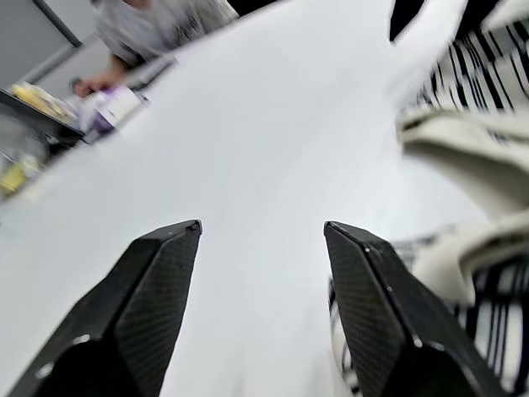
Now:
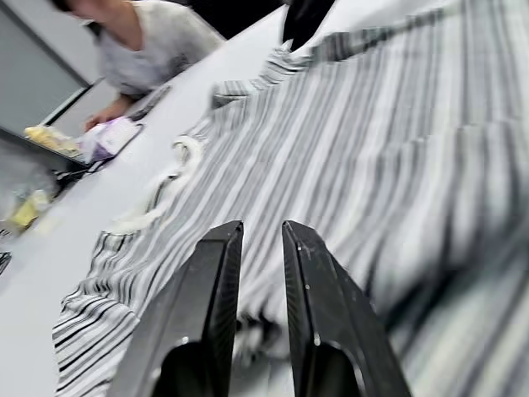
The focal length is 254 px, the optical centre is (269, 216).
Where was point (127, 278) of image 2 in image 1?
hidden
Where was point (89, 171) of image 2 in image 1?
[85, 140]
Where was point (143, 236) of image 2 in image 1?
hidden
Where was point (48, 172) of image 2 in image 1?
[38, 137]
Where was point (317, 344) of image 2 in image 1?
on the gripper
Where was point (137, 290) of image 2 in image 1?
hidden
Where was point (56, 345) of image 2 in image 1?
hidden
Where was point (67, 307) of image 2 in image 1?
hidden
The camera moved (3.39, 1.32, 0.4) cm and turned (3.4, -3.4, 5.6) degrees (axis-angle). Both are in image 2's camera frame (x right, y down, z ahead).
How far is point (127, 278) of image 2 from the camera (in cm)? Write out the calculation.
Match in image 1: hidden, so can't triangulate
Depth by eye ~ 22.4 cm
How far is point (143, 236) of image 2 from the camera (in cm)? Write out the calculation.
Match in image 1: hidden, so can't triangulate
Depth by eye ~ 27.4 cm
